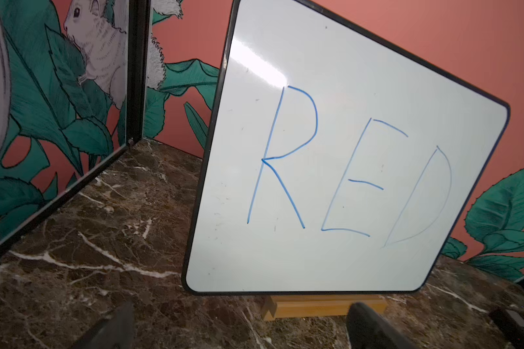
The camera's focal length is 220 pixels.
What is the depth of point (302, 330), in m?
0.32
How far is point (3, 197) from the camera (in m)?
0.30
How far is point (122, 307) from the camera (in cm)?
8.9
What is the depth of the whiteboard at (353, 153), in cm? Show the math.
Physical span ≈ 29.7 cm
Opposite edges: (327, 293), (375, 38)
Span in the image = √((375 - 327)² + (293 - 38)²) = 259 px
Depth = focal length · physical span / span in the image = 220 · 29.7 / 259 = 25.2 cm
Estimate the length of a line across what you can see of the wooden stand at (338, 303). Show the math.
Physical span ≈ 19.4 cm
Opposite edges: (261, 309), (387, 300)
Span in the image = √((387 - 261)² + (309 - 300)²) = 126 px
